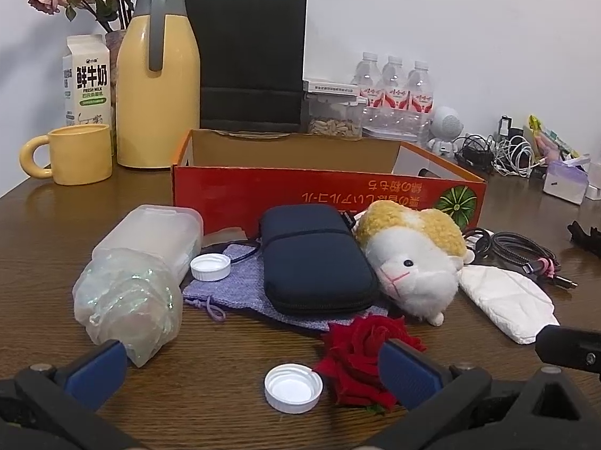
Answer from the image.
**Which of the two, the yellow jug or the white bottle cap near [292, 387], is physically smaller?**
the white bottle cap

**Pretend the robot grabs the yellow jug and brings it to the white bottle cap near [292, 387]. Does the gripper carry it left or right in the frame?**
right

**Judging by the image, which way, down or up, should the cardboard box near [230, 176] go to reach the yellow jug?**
up

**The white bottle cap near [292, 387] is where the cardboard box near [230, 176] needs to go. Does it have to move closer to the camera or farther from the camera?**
closer

